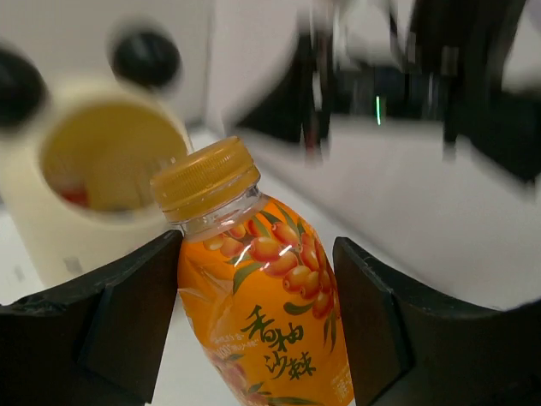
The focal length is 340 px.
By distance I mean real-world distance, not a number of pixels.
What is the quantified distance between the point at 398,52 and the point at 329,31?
0.06 m

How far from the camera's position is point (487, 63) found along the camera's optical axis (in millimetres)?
228

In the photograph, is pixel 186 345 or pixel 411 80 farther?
pixel 411 80

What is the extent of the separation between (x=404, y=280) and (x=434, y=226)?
1.923 feet

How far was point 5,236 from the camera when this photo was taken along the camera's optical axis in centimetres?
54.9

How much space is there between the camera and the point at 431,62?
24.7 cm

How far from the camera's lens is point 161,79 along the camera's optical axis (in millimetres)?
351

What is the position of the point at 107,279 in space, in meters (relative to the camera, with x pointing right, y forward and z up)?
(-0.052, 0.106, -0.024)

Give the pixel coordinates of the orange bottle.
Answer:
(264, 297)

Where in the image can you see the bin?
[49,241]

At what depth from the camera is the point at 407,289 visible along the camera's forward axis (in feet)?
0.33

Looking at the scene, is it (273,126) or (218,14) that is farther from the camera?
(218,14)

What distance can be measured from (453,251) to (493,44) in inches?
19.28

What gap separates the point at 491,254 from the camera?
58.5 cm

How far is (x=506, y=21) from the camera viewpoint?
22.2 centimetres

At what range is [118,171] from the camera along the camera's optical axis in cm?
41.4

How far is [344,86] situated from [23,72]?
0.881ft

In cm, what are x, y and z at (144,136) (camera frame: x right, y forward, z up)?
(-14.7, 39.1, 7.7)

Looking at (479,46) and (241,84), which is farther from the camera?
(241,84)
